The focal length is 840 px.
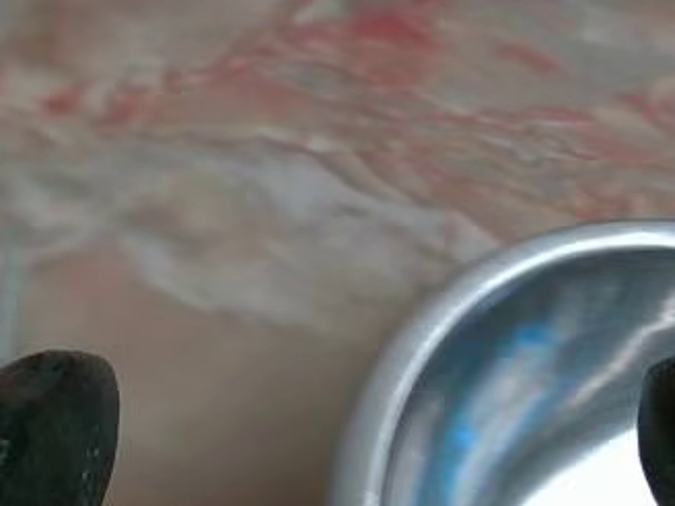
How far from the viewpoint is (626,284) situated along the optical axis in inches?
6.57

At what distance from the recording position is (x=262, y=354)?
0.18 m

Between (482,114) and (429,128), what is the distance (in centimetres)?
2.3

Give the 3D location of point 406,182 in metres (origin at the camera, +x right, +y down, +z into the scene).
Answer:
(0.020, -0.020, 0.242)

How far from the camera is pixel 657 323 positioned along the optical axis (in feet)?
0.56

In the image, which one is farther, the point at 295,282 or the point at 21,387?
the point at 295,282

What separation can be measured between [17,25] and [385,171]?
0.424ft

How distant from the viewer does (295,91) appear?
269 mm

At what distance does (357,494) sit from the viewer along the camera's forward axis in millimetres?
122

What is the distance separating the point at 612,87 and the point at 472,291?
0.18 meters

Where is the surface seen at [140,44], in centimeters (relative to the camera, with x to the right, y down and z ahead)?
(-6.3, -6.7, 27.5)

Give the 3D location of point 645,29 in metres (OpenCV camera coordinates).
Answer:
(0.124, -0.090, 0.349)

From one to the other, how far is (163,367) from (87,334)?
1.9cm

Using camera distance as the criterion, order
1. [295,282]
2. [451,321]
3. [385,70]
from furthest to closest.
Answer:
1. [385,70]
2. [295,282]
3. [451,321]

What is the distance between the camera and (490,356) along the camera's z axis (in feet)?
0.52

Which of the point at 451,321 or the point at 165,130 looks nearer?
the point at 451,321

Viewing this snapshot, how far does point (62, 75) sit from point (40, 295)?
0.09 m

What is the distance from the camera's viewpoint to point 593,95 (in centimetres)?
30.0

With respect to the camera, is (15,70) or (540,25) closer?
(15,70)

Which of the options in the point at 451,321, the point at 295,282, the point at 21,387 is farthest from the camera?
the point at 295,282

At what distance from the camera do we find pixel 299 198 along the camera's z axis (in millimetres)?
228

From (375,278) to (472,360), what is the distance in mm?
58

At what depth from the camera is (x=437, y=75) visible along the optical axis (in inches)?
11.52
